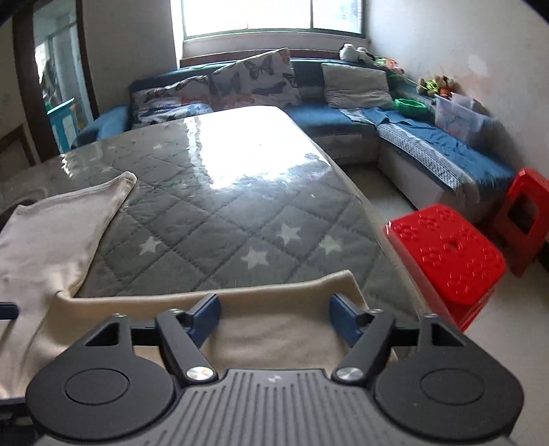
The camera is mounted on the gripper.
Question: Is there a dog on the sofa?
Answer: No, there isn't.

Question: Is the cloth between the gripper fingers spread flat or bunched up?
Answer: Bunched up.

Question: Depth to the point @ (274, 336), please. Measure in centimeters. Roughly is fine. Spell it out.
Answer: thirteen centimetres

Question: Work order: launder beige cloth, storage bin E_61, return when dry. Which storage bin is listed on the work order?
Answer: E_61

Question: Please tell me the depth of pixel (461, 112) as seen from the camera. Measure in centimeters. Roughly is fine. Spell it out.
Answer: one hundred fifteen centimetres

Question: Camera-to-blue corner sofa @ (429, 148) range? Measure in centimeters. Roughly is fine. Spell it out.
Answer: one hundred twelve centimetres

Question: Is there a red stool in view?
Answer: Yes, there is.

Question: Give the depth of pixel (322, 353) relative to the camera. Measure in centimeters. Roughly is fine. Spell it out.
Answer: twelve centimetres

